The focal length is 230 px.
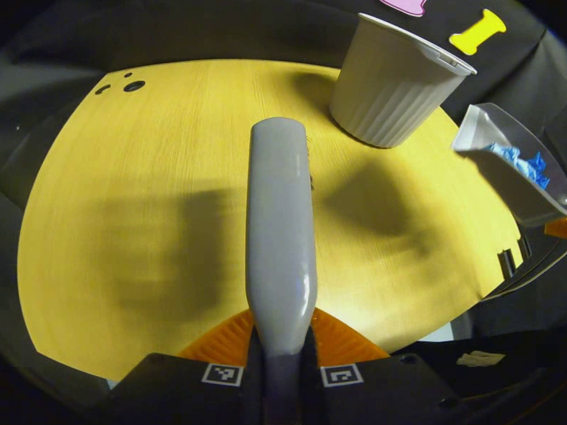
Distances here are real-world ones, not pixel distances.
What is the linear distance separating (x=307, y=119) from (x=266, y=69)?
0.238 meters

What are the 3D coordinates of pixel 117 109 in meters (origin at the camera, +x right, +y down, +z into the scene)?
(-0.334, -0.232, 0.325)

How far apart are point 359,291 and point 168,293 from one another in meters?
0.216

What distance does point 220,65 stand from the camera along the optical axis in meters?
0.442

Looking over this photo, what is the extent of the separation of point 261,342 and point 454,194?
455mm

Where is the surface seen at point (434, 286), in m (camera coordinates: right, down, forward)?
(0.217, 0.124, 0.264)

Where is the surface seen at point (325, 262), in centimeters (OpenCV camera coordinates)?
(4.9, 6.7, 25.8)

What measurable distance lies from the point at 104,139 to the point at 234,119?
0.237 metres

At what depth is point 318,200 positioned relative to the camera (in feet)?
0.976

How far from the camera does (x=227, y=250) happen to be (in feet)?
0.805

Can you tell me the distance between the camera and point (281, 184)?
4.66 inches

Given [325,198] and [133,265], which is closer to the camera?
[133,265]

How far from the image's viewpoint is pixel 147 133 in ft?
1.008

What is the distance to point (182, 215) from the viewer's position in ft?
0.838

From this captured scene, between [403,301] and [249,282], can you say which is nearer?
[249,282]

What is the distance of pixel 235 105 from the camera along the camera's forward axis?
37.0cm

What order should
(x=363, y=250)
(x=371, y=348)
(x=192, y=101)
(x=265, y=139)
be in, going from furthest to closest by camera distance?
(x=192, y=101), (x=363, y=250), (x=265, y=139), (x=371, y=348)

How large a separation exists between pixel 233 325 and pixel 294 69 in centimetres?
60.4

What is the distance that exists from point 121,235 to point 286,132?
0.237 m

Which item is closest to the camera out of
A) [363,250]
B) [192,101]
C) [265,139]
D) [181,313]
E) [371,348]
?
[371,348]

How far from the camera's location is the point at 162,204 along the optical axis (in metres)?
0.258

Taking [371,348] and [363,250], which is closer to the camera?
[371,348]

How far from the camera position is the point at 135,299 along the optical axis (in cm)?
19.7
